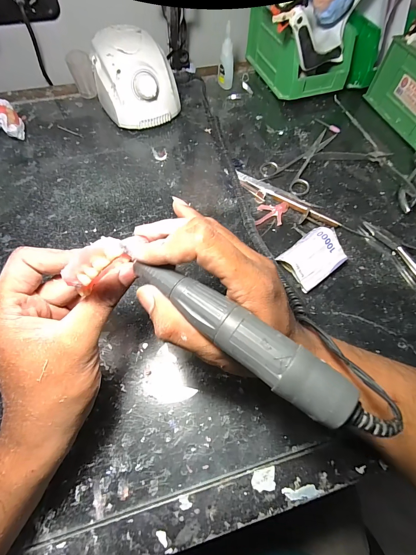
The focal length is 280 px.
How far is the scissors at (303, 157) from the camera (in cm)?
40.0
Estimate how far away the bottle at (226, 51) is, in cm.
44.5
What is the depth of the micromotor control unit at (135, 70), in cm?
41.4
